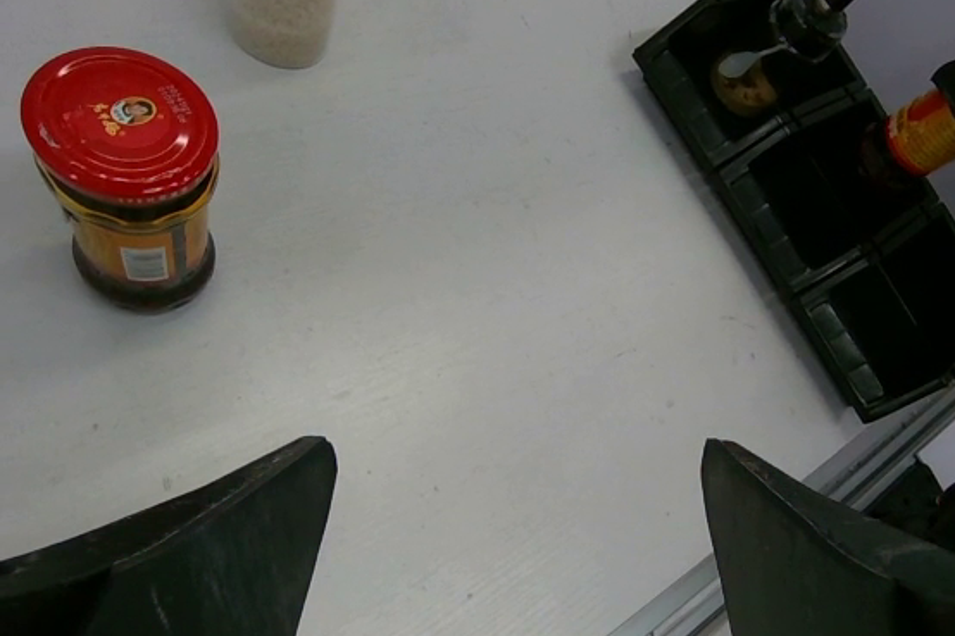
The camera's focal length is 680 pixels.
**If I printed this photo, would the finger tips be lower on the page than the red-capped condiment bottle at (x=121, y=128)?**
yes

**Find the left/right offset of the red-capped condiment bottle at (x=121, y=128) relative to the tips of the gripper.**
155 mm to the left

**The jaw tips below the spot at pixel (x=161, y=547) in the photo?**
no

